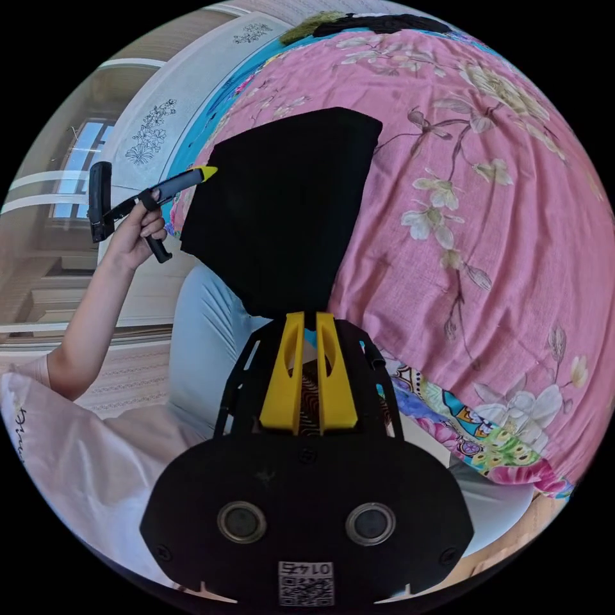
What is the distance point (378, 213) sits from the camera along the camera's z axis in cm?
13.7

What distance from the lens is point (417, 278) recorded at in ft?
0.407

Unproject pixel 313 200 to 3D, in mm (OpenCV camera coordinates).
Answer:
(5, -113, 159)

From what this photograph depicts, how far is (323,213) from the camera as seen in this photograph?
0.157 m

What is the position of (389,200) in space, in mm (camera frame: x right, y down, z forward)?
(71, -101, 132)

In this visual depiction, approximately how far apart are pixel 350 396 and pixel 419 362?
0.104 metres

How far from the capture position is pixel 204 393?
10.85 inches

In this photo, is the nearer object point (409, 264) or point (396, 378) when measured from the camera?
point (409, 264)

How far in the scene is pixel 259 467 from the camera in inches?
1.56

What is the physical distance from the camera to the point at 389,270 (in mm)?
134

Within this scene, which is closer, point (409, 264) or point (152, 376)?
point (409, 264)

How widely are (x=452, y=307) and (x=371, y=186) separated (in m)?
0.129

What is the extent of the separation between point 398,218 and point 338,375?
0.134 metres

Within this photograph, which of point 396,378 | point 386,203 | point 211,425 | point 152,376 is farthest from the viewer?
point 152,376

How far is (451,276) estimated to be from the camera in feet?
0.359

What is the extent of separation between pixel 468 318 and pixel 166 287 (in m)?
1.737

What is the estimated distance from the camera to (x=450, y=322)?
11.3 cm

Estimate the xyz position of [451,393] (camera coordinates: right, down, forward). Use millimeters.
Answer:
(129, 71, 123)

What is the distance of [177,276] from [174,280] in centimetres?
4.6

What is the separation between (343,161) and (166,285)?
1.633m

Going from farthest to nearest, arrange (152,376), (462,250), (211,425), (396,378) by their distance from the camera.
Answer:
(152,376) → (211,425) → (396,378) → (462,250)

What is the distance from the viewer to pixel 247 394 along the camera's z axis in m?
0.067

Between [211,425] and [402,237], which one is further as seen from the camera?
[211,425]
